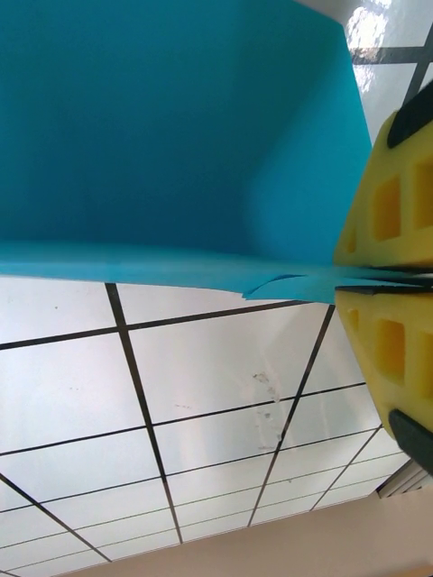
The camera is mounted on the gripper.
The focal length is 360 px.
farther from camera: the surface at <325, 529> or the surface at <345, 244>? The surface at <325, 529>.
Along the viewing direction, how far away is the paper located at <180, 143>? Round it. 10 cm.
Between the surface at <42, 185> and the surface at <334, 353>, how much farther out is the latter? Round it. 11 cm.
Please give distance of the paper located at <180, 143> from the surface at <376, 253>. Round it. 6 cm.
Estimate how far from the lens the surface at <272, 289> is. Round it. 15 cm.
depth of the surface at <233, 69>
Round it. 9 cm.
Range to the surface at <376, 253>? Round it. 7 cm.
